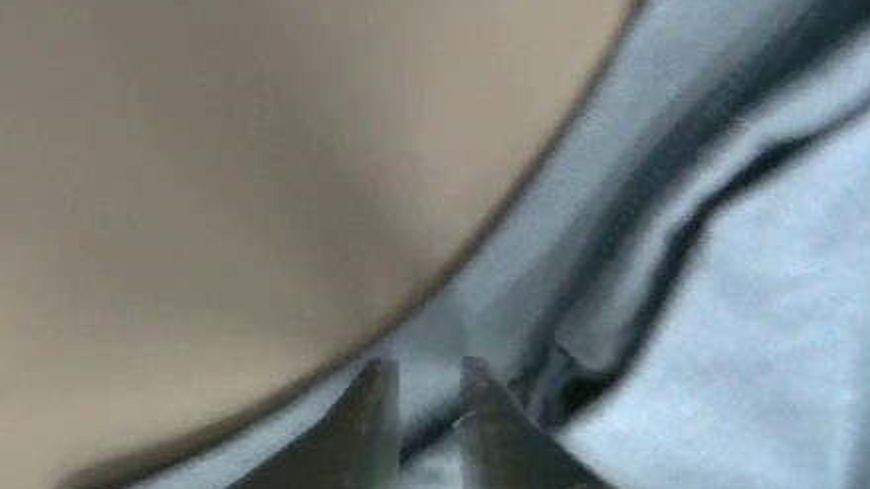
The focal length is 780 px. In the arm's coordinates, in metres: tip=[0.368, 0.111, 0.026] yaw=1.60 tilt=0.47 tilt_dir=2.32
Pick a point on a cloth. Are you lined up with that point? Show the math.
Cloth: pixel (765, 252)
Spot straight below the gripper: (416, 359)
Gap right in the image ≈ 0.065 m
Gap up in the image ≈ 0.020 m
Image right, in the arm's axes = (cos(yaw), sin(yaw)) = (cos(1.60), sin(1.60)) = (-0.029, 1.000)
Image up, in the arm's axes = (-sin(yaw), cos(yaw)) = (-1.000, -0.029)
Move = gap right · image right + gap up · image up = 0.065 · (-0.029, 1.000) + 0.020 · (-1.000, -0.029) = (-0.022, 0.064) m
Target = tip + move = (0.368, 0.111) + (-0.022, 0.064) = (0.346, 0.175) m
Length of the move = √((-0.022)² + 0.064²) = 0.068 m
Lined up (within 0.02 m)? 0.068 ≥ 0.02, so no
